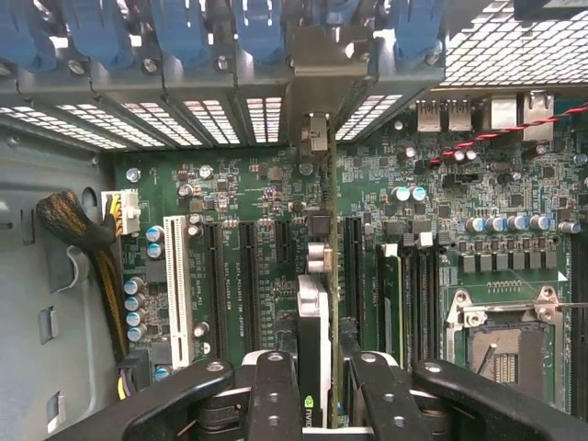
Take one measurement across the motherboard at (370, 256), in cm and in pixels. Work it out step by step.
Real span ≈ 27.7 cm
Endpoints: (121, 245), (572, 265)
Apparent span = √((572 − 121)² + (265 − 245)²) = 451 px
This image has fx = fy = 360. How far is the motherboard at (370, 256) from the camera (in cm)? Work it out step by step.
Depth = focal length × real span ÷ apparent span = 360 × 27.7 ÷ 451 = 22.1 cm
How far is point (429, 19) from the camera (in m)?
0.091
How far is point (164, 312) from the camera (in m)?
0.214
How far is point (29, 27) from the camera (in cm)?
8.8
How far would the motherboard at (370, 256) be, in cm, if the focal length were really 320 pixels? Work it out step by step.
Depth = focal length × real span ÷ apparent span = 320 × 27.7 ÷ 451 = 19.7 cm
